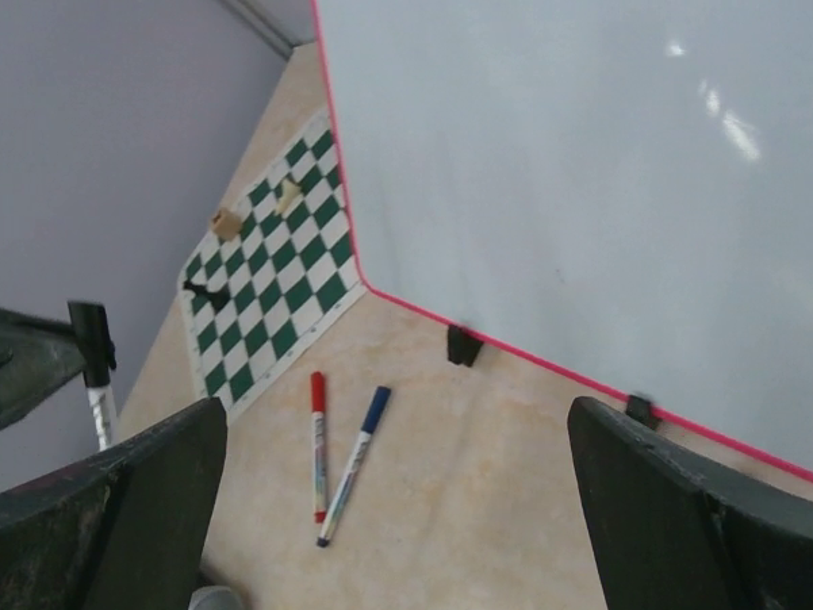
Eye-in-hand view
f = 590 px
Does the marker located at (x=383, y=391) appear to the left or to the right of the whiteboard located at (x=666, y=181) in the frame? Left
Advancing 0.1 metres: do the gripper fingertips stop short of the marker located at (x=383, y=391)? Yes
If a person carried the whiteboard located at (x=666, y=181) to the marker located at (x=383, y=391), would they be moving it farther from the camera or closer to the camera? Farther
Vertically in the image, from the whiteboard located at (x=666, y=181) to the marker located at (x=383, y=391): up or down? Down
